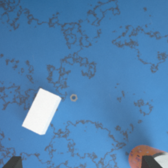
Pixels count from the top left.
1. I want to touch the nut. How should I move, in my own frame?
The nut is 19 millimetres to the left, 8 millimetres up and 272 millimetres forward.
2. Is the block less than 100 millimetres from the gripper's fingertips?
no
